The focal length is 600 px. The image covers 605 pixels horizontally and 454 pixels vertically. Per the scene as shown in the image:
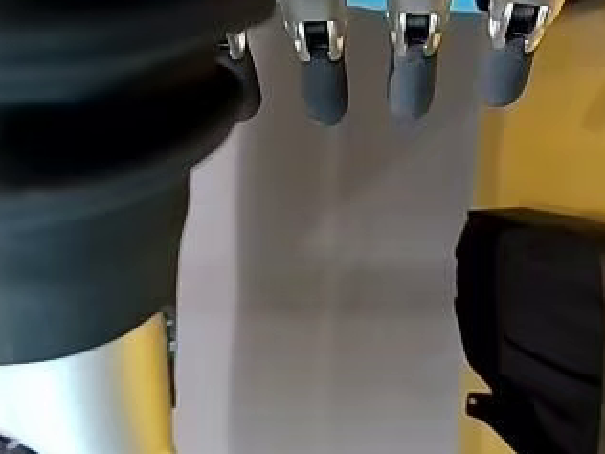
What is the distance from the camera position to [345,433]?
2.601ft

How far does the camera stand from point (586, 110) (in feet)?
1.152

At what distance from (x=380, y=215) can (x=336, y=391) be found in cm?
23.7

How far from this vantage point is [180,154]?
0.206 ft

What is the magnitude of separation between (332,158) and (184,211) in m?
0.682

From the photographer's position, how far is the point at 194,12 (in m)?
0.057

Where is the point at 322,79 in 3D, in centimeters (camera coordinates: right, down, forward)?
(0.6, -4.5, 18.5)

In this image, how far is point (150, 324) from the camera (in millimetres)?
77

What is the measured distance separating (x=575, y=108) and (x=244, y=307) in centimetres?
52.5

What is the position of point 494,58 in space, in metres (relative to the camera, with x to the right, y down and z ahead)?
(0.054, -0.047, 0.163)

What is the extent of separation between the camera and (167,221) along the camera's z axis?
7.0 cm

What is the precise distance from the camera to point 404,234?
745 millimetres

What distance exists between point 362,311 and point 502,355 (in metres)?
0.339

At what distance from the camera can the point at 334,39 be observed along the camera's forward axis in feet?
0.576

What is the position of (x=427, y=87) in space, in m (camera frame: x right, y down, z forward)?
(0.040, -0.044, 0.186)

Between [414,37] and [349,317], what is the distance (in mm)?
625

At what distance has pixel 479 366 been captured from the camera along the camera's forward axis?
0.448 metres
